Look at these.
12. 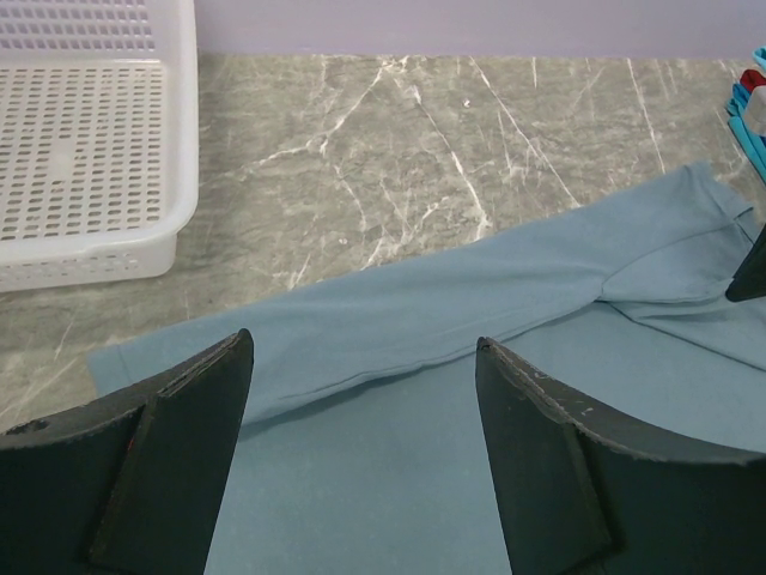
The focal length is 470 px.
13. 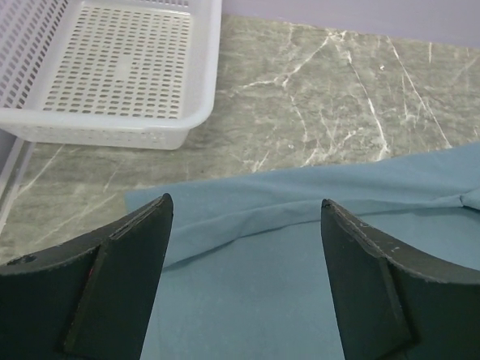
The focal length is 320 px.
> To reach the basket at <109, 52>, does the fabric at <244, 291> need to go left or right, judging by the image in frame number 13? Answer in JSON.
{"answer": "left"}
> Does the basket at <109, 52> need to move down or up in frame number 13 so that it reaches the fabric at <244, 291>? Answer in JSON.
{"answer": "down"}
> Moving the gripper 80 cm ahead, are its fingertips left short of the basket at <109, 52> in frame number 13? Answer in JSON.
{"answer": false}
